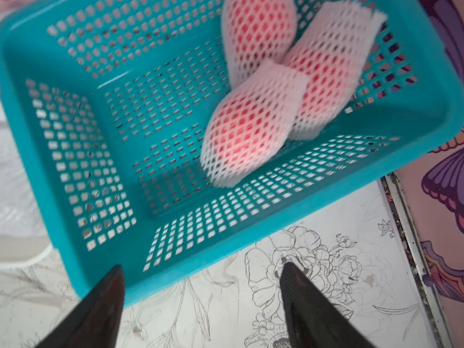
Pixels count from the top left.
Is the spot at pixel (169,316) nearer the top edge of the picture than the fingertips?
no

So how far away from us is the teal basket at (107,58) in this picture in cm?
26.2

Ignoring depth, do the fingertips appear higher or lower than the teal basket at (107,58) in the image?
lower

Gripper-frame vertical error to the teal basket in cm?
up 7.0

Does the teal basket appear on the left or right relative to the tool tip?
left

